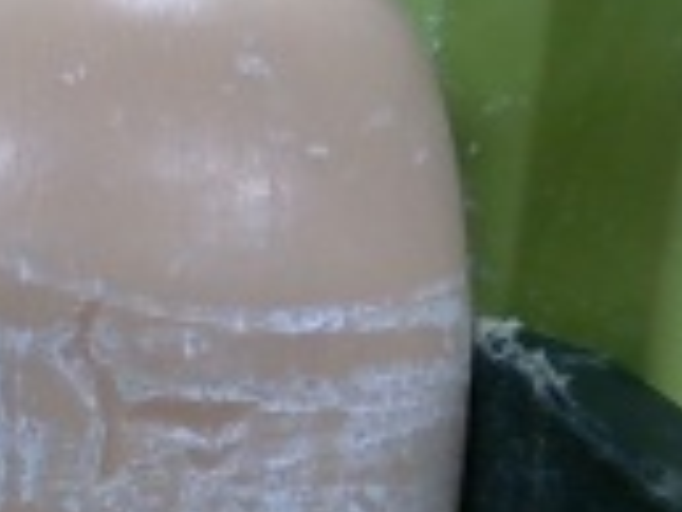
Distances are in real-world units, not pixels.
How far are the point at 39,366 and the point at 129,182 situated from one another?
13 millimetres

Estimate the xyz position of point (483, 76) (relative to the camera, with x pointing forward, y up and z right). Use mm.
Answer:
(103, 15, 11)

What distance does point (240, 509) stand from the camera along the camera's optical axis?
0.077 m

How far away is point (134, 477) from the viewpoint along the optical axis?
7.4 centimetres

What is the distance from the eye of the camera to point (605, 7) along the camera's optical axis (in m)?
0.110

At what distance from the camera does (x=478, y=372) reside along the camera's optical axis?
9.2 centimetres

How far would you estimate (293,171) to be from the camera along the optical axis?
0.077 metres

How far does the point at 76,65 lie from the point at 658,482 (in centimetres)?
4.4

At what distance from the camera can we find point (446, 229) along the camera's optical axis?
0.280ft

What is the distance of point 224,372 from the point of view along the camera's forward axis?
7.5cm

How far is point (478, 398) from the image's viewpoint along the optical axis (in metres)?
0.092

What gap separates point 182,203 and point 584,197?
0.039 meters

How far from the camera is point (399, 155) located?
0.082m

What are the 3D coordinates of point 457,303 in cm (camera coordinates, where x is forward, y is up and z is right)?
(8.7, -0.4, 0.8)

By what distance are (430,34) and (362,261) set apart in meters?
0.030

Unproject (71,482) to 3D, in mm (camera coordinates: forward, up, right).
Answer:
(73, -15, -17)
